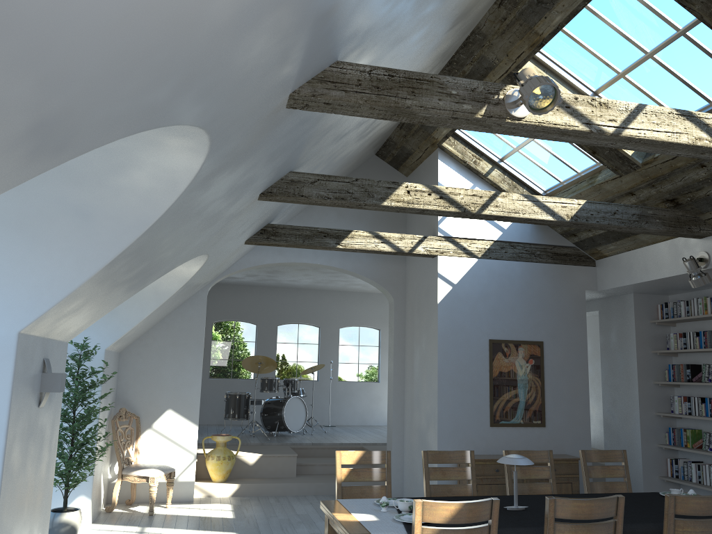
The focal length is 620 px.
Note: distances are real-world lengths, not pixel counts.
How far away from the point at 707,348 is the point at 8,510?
7.29m

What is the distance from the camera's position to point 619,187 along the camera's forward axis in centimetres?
653

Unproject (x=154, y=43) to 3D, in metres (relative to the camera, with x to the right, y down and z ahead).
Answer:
(-0.61, -0.67, 1.85)

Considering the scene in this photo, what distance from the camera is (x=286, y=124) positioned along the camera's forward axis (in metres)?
3.82

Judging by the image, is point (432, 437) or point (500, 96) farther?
point (432, 437)

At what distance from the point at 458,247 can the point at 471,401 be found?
189cm

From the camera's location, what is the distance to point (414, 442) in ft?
26.3

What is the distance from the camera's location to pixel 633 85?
5613mm

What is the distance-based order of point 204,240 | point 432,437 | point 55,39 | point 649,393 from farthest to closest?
point 649,393 → point 432,437 → point 204,240 → point 55,39

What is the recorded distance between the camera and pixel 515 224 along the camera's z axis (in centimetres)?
793

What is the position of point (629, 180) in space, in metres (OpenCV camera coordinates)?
(2.81, -0.89, 6.33)

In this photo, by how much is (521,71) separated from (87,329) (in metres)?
5.25

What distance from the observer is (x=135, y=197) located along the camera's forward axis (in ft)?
11.4

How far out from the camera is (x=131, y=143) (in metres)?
3.08

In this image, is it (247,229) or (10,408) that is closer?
(10,408)

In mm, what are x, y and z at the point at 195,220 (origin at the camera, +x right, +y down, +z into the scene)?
(-1124, -328, 4305)

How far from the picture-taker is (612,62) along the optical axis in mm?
5526

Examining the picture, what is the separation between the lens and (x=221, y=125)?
2.95 meters

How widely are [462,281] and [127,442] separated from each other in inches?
177

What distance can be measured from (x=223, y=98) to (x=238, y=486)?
659 centimetres

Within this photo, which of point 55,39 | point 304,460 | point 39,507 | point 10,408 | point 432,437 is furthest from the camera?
point 304,460

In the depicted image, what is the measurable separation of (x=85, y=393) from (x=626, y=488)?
5012mm

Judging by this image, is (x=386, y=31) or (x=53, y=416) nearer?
(x=386, y=31)
